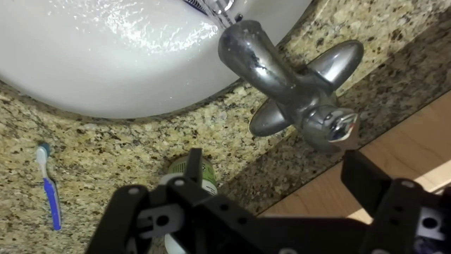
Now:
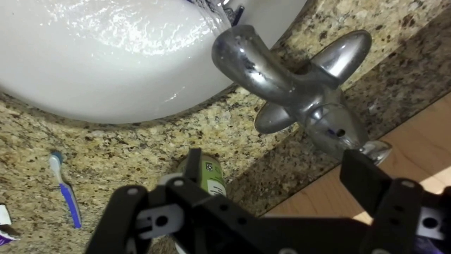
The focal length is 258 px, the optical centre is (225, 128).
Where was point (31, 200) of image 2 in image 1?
[10, 196]
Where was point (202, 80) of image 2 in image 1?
[199, 81]
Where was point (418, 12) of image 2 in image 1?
[405, 27]
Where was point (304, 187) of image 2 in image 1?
[297, 189]
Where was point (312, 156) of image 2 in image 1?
[305, 159]
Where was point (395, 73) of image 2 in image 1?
[384, 82]
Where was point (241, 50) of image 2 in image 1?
[248, 43]
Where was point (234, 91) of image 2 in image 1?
[232, 92]
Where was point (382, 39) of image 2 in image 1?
[373, 50]
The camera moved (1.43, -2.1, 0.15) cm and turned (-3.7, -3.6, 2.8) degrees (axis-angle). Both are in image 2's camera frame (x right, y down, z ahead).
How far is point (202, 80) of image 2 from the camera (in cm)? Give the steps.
Match in image 1: (199, 81)
Lens distortion: small
Without the rotation = (199, 81) rotated by (3.7, 3.6, -2.8) degrees = (212, 65)
Shift in y = 65 - 80 = -15 px
Pixels from centre = 65 - 128 = -63 px
Depth = (focal length · move down - pixels from centre · move ahead) / shift = (258 · (-2.1) - (-63) · 0.15) / (-15) = (-541.8 - (-9.45)) / (-15) = -532.35 / (-15) = 35.5 cm
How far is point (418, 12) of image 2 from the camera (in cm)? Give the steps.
Match in image 1: (405, 27)
Lens distortion: small
Without the rotation = (405, 27) rotated by (3.7, 3.6, -2.8) degrees = (430, -8)
Shift in y = -8 - 12 = -20 px
Pixels from centre = -8 - 128 = -136 px
Depth = (focal length · move down - pixels from centre · move ahead) / shift = (258 · (-2.1) - (-136) · 0.15) / (-20) = (-541.8 - (-20.4)) / (-20) = -521.4 / (-20) = 26.1 cm
